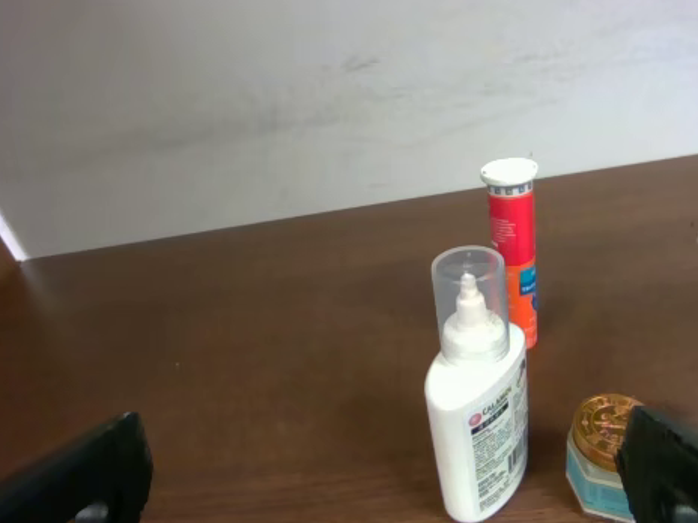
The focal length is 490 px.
estimated 3D distance, point [408, 492] to point [590, 60]: 504 millimetres.
point [628, 302] depth value: 357 millimetres.
estimated depth of point [57, 262]: 701 millimetres.
point [297, 172]/point [408, 492] closer to camera: Point [408, 492].
direct distance point [628, 302]–point [393, 492]: 229 millimetres.
